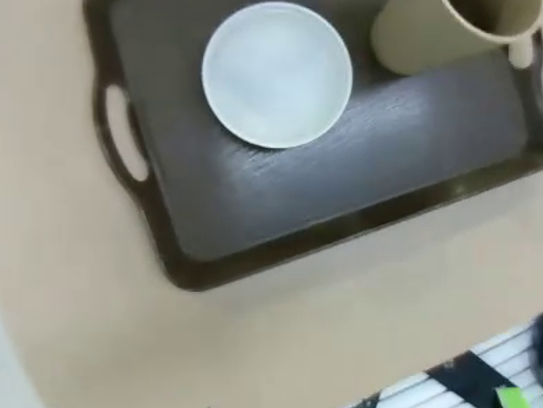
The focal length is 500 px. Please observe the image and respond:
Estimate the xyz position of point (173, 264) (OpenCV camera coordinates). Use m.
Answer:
(-0.083, 0.050, 0.415)

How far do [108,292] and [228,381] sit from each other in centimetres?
13.6

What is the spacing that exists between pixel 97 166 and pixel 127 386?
194mm

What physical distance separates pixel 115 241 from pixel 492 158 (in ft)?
1.218

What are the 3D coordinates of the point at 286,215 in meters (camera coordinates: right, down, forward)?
(0.013, 0.010, 0.437)

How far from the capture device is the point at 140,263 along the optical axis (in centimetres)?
41.4

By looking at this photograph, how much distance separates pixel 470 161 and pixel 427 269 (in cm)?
11.7

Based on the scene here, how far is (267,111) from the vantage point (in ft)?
1.345

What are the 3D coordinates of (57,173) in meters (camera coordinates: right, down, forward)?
(-0.178, -0.027, 0.392)

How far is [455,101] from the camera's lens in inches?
18.61

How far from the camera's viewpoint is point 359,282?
0.467 metres

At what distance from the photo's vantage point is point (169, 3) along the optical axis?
40.7 centimetres

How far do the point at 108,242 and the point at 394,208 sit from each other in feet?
0.845

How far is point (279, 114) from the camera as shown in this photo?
41.1 cm

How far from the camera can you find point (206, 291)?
42.9 centimetres

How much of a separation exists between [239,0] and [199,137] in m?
0.127

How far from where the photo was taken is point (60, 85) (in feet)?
1.277

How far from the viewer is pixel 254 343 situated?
0.445m
